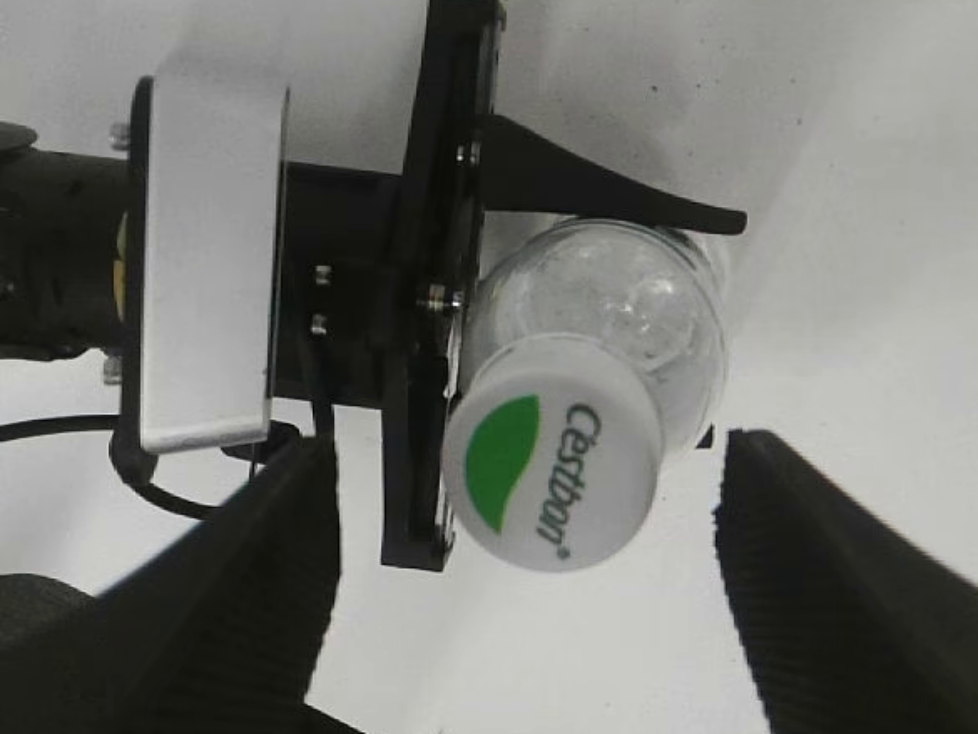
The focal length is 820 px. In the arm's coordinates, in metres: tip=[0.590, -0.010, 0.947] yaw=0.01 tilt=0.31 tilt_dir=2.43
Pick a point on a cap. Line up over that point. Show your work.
Cap: at (552, 457)
Spot straight below the gripper: (530, 495)
Gap right in the image ≈ 0.004 m
Gap up in the image ≈ 0.010 m
Image right, in the arm's axes = (cos(yaw), sin(yaw)) = (cos(0.01), sin(0.01)) = (1.000, 0.010)
Image up, in the arm's axes = (-sin(yaw), cos(yaw)) = (-0.010, 1.000)
Move = gap right × image right + gap up × image up = 0.004 × (1.000, 0.010) + 0.010 × (-0.010, 1.000) = (0.004, 0.010) m
Goal = tip + move = (0.590, -0.010) + (0.004, 0.010) = (0.594, 0.000) m
Length of the move = √(0.004² + 0.010²) = 0.011 m
Lined up already (within 0.02 m)? 0.011 < 0.02, so yes
